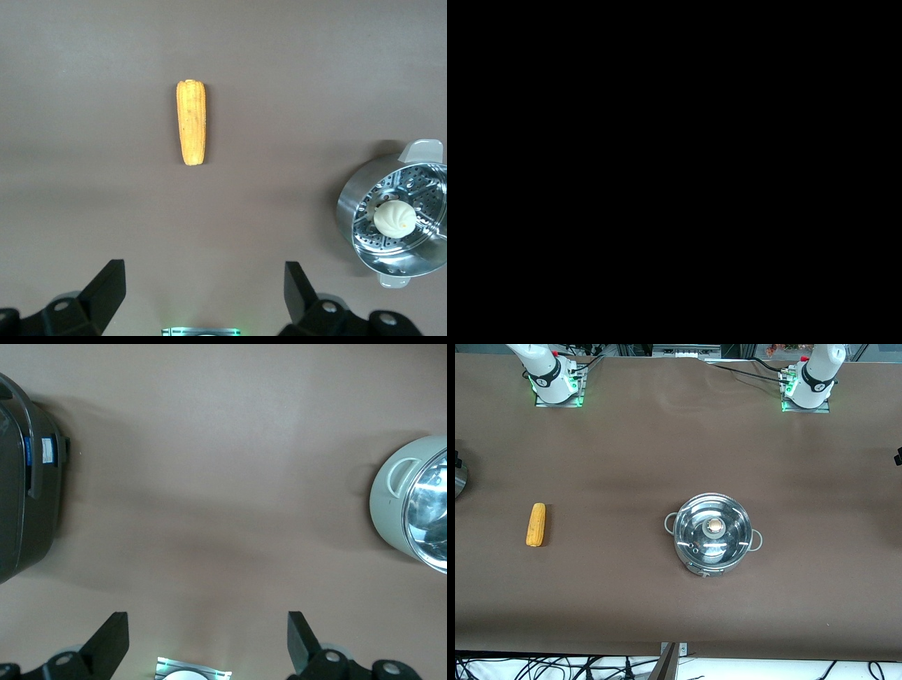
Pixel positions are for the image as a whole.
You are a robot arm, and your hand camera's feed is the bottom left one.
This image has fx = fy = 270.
Q: how far forward along the gripper's axis is the pot at pixel (397, 512) relative to the finger tips
Use a full sentence.
A: Counting only the direction the gripper points, the pot at pixel (397, 512) is ahead of the jaw tips by 31.8 cm.
Q: What lateral correction lines the TCP up with the pot at pixel (397, 512)? Use a full sentence.
A: I need to move sideways to line up with the pot at pixel (397, 512), and the move is 31.5 cm right.
